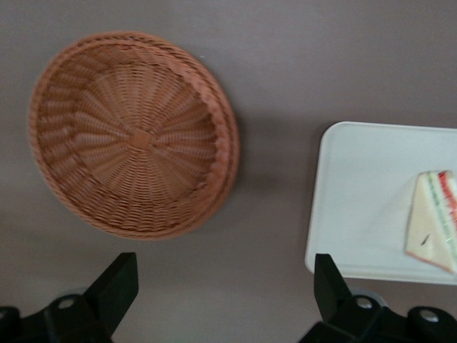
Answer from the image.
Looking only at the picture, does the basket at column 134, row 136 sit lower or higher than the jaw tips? higher
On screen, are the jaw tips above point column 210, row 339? yes
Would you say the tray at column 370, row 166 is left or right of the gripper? right
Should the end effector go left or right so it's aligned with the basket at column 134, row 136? left
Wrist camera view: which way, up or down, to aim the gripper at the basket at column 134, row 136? up
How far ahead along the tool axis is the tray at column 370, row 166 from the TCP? roughly 0.303 m
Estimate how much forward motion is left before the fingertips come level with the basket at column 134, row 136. roughly 0.297 m
